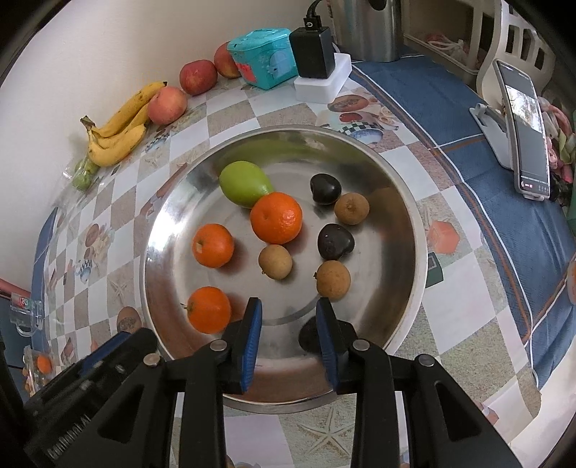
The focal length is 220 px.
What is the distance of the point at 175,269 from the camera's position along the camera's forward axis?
195 mm

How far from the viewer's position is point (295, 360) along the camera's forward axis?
0.491ft

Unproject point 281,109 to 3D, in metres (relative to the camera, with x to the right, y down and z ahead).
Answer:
(-0.007, -0.177, 0.243)

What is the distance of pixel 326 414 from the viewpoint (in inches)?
5.09

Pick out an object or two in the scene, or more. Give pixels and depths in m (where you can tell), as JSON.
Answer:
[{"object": "metal kettle", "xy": [370, 25]}, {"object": "steel plate", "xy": [151, 230], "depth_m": 0.184}, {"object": "white block", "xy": [320, 88], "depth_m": 0.212}, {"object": "stand", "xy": [493, 136]}, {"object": "green fruit", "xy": [244, 183], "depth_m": 0.175}, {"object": "teal box", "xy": [262, 58], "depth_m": 0.214}]

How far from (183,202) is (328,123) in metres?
0.18

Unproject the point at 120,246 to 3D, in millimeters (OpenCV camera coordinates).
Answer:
(-225, -2, 237)

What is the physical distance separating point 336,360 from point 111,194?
15.90 inches

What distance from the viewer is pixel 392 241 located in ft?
0.49

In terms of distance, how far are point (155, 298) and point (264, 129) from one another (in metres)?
0.19

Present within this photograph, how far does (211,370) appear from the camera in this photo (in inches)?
2.51

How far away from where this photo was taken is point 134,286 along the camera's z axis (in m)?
0.21

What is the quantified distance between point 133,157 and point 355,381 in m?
0.43

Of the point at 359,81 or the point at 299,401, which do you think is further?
the point at 359,81

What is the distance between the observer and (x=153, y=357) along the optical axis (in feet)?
0.21

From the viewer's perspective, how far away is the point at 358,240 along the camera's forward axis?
0.17 meters

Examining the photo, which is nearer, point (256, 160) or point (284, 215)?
point (284, 215)

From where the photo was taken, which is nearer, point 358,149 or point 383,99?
point 358,149
